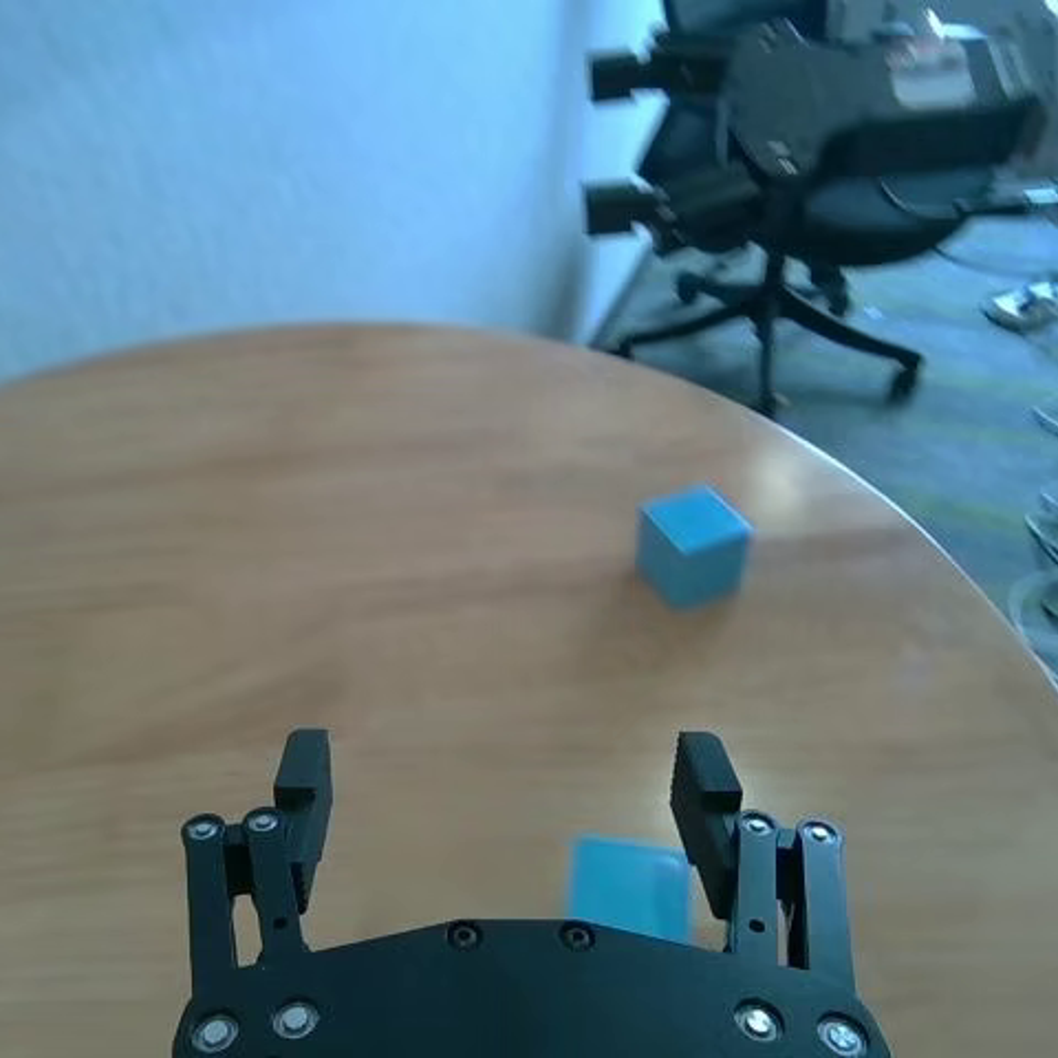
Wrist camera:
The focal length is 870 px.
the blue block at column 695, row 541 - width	4 cm.
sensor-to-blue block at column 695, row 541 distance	31 cm.
